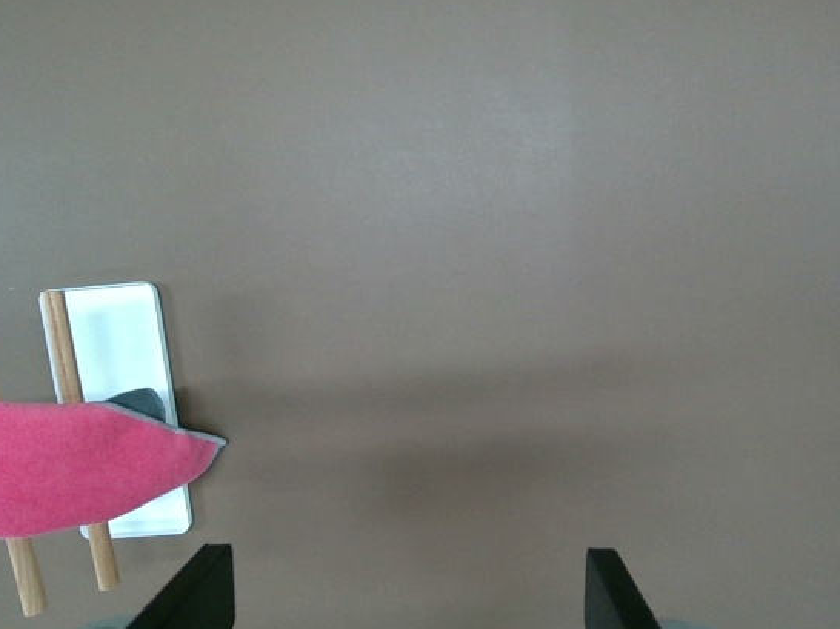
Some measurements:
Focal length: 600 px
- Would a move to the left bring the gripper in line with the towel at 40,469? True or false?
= True
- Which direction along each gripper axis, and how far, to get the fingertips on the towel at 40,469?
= Left by 0.283 m; down by 0.059 m; forward by 0.253 m
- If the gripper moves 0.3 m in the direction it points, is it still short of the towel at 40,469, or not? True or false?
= False
